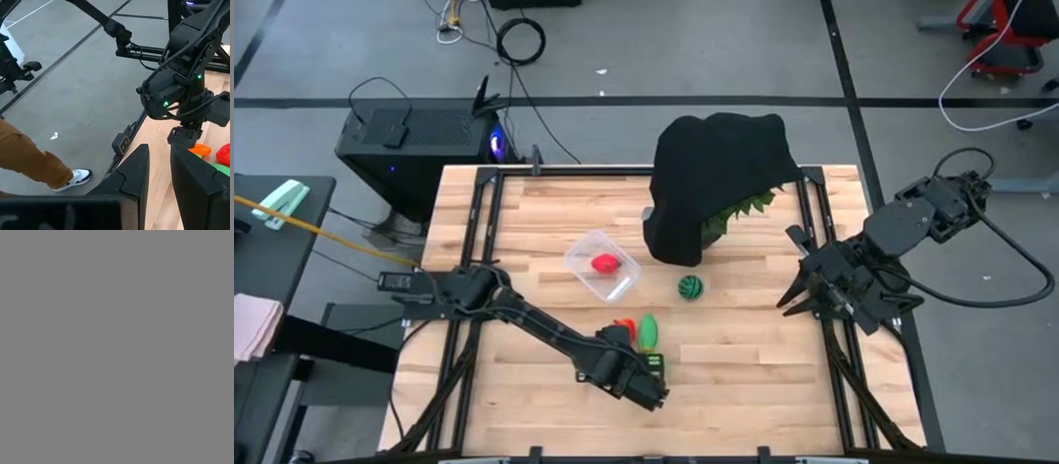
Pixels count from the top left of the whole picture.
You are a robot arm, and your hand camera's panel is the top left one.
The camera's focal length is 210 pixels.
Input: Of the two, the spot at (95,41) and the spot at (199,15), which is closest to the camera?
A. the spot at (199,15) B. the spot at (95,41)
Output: A
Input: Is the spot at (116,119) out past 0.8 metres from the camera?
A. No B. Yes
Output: B
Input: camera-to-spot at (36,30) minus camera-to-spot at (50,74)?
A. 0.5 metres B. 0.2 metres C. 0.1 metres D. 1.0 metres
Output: D
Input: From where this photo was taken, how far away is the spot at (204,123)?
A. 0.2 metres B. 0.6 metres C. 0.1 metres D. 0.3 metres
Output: B
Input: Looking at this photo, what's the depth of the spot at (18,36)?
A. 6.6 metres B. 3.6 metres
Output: B
